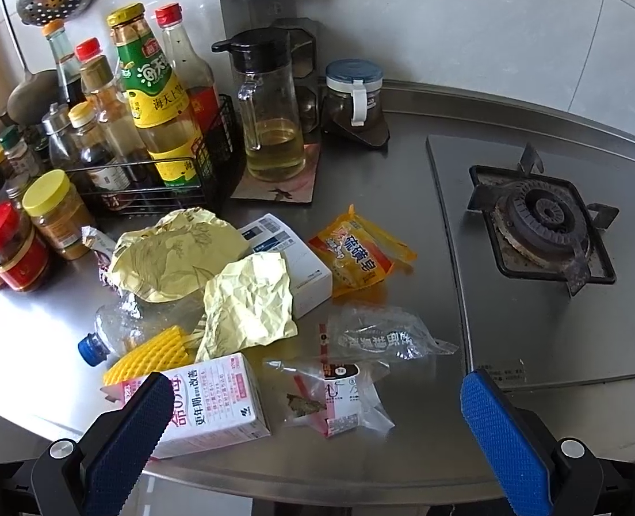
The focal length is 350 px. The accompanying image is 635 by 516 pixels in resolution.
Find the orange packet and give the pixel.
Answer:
(362, 250)

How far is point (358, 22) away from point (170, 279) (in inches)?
18.83

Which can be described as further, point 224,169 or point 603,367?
point 224,169

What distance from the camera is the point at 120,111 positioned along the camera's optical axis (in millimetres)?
341

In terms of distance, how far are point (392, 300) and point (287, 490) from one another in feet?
0.689

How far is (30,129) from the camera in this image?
406 mm

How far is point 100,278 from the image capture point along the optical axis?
36.9cm

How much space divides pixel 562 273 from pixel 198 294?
0.411 meters

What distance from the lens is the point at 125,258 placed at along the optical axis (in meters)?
0.236

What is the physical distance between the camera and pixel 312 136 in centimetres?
53.2

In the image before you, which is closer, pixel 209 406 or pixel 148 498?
pixel 209 406

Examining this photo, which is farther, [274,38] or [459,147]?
[459,147]

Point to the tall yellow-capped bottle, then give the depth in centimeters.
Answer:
[155, 95], 30.4 centimeters

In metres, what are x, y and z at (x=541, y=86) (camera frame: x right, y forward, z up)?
(0.412, 0.501, 0.324)

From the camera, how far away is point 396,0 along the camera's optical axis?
1.418 ft

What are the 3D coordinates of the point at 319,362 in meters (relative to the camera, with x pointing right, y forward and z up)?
(0.002, 0.304, -0.092)

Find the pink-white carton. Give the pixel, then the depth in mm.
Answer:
(213, 405), 234 mm

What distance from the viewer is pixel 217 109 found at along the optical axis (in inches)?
16.29

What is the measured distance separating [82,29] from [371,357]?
1.917ft

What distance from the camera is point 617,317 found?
0.312 meters
